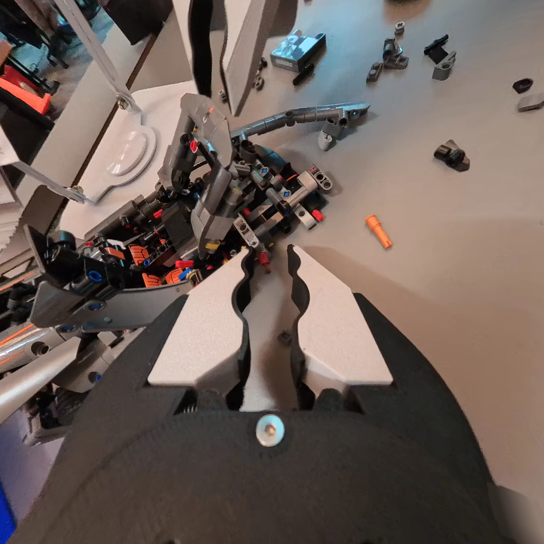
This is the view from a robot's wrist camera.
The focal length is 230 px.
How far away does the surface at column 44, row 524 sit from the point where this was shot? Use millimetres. 41 millimetres
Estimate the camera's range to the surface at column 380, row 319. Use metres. 0.082 metres
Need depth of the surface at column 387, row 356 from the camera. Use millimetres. 69 millimetres
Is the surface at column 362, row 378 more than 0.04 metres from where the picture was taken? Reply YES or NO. YES
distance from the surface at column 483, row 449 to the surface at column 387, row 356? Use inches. 3.7 inches
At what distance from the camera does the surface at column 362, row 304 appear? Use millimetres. 88 millimetres
